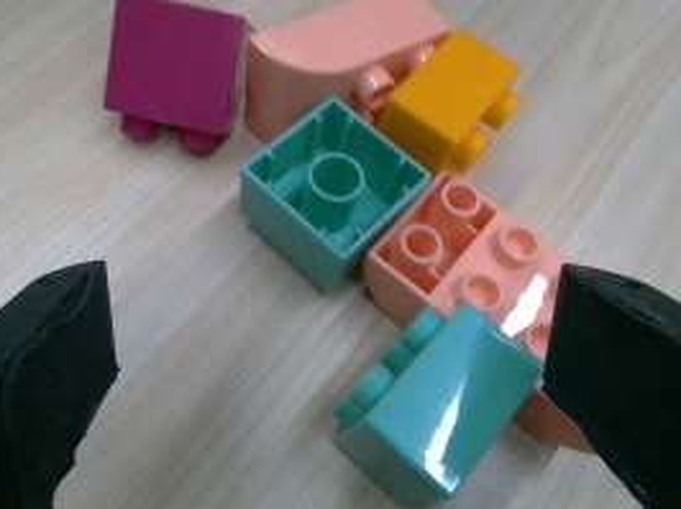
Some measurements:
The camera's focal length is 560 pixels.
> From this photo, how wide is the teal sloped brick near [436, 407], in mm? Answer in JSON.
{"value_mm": 25}
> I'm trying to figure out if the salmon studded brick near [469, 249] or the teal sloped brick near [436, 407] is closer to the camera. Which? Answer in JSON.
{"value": "teal sloped brick"}
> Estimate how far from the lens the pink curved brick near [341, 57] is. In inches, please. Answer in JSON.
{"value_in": 5.2}
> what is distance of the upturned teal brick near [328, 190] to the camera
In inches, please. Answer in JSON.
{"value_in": 5.3}
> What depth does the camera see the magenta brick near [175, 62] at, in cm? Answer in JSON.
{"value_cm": 13.6}
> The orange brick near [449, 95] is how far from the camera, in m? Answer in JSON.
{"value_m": 0.129}
